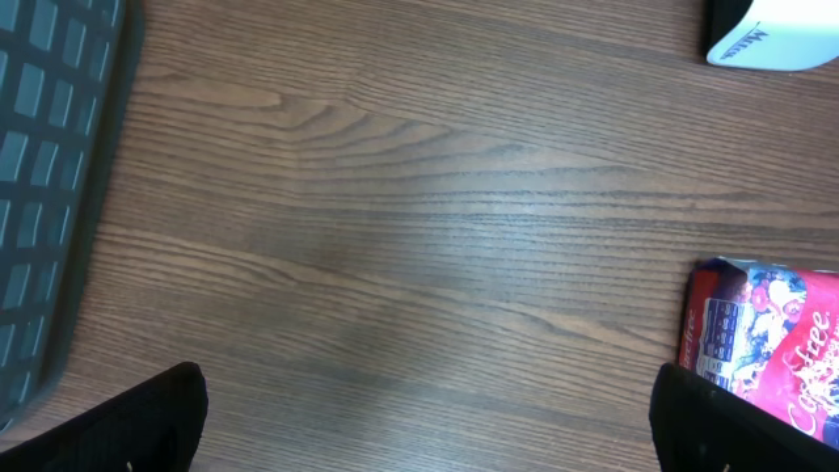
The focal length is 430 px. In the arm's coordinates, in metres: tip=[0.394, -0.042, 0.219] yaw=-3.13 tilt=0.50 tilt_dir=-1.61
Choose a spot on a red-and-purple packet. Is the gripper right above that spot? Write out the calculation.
Red-and-purple packet: pixel (762, 316)
Spot straight below the gripper: (410, 294)
Error right in the picture ~ 0.221 m
Error up in the picture ~ -0.007 m
Picture right, in the arm's axes = (cos(yaw), sin(yaw)) = (cos(-3.13), sin(-3.13)) = (-1.000, -0.012)
Picture up, in the arm's axes = (-sin(yaw), cos(yaw)) = (0.012, -1.000)
Move = error right * picture right + error up * picture up = 0.221 * (-1.000, -0.012) + (-0.007) * (0.012, -1.000) = (-0.221, 0.004) m
Target = tip + move = (0.394, -0.042) + (-0.221, 0.004) = (0.173, -0.038) m
Distance to move = sqrt((-0.221)**2 + 0.004**2) = 0.221 m
Lined up (within 0.02 m)? 0.221 >= 0.02, so no
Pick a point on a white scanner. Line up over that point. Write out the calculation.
White scanner: pixel (774, 34)
Spot straight below the gripper: (410, 294)
Error right in the picture ~ 0.240 m
Error up in the picture ~ 0.180 m
Picture right, in the arm's axes = (cos(yaw), sin(yaw)) = (cos(-3.13), sin(-3.13)) = (-1.000, -0.012)
Picture up, in the arm's axes = (-sin(yaw), cos(yaw)) = (0.012, -1.000)
Move = error right * picture right + error up * picture up = 0.240 * (-1.000, -0.012) + 0.180 * (0.012, -1.000) = (-0.238, -0.183) m
Target = tip + move = (0.394, -0.042) + (-0.238, -0.183) = (0.156, -0.225) m
Distance to move = sqrt((-0.238)**2 + (-0.183)**2) = 0.300 m
Lined up before the move (within 0.02 m)? 0.300 >= 0.02, so no
